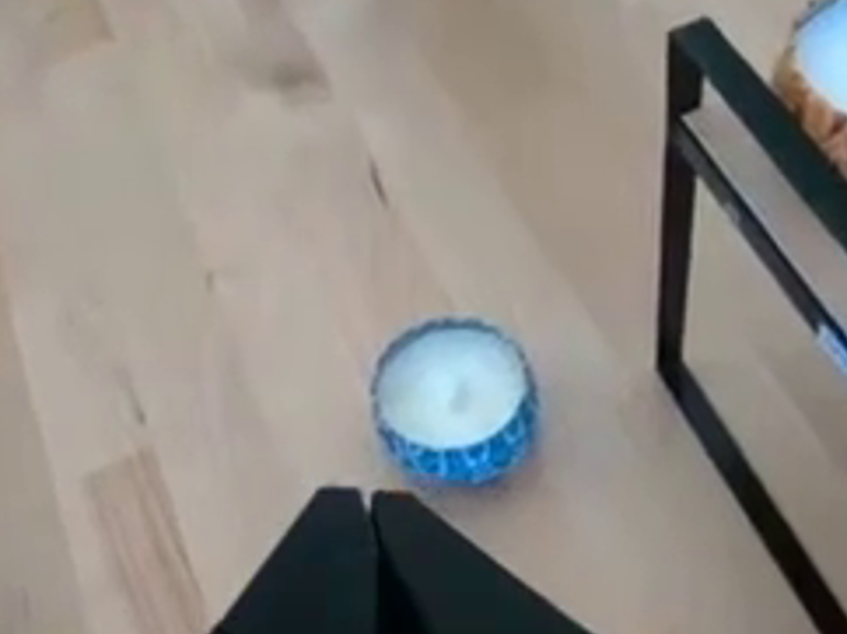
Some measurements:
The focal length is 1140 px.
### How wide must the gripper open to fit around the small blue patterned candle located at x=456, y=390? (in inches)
2.4 inches.

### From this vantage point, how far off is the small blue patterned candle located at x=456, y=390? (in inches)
17.0 inches.

